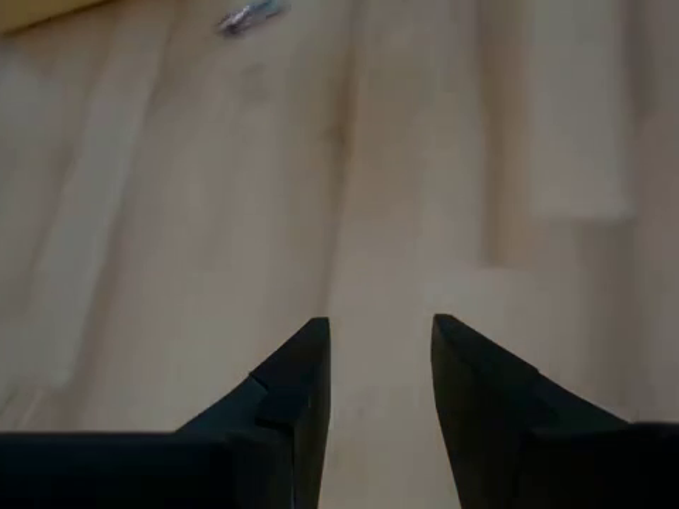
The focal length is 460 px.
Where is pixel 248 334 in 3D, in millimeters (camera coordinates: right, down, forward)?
(-46, 40, 228)

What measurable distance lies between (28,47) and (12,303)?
0.21 metres

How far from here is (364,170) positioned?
0.24 meters

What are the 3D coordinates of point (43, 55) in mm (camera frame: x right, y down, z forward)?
(-222, -149, 335)

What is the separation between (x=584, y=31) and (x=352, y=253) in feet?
0.56

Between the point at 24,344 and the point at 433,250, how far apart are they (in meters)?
0.23

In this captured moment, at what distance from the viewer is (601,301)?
0.20m

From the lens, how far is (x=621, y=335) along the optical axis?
7.58 inches

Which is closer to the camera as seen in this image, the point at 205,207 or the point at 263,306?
the point at 263,306

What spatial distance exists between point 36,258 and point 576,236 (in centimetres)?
29.8

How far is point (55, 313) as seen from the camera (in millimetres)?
256

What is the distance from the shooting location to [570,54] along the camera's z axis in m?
0.24

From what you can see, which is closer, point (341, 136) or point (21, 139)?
point (341, 136)

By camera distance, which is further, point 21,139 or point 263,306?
point 21,139

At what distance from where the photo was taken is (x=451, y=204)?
0.747ft

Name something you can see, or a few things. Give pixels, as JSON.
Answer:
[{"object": "single battery", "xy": [248, 17]}]

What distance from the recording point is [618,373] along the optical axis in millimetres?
188

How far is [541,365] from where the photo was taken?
7.68 inches
